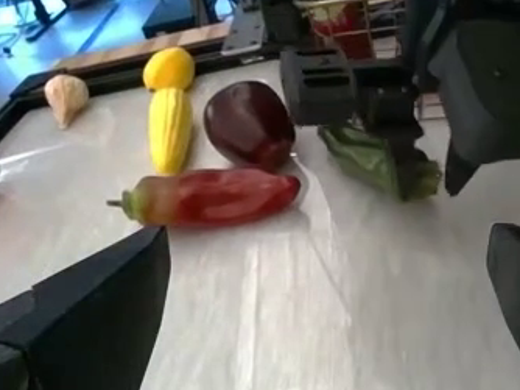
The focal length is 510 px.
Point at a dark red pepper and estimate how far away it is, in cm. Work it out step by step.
Location: (206, 197)
Edge pixels: (108, 202), (296, 195)
Size in the image = sqrt((296 - 108)^2 + (202 - 195)^2) = 188 px
Physical size: about 14.1 cm
Distance from the camera = focal length * physical size / size in the image = 510 * 14.1 / 188 = 38.2 cm
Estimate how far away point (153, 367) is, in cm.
28.6
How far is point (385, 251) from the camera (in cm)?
31.8
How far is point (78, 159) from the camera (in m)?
0.510
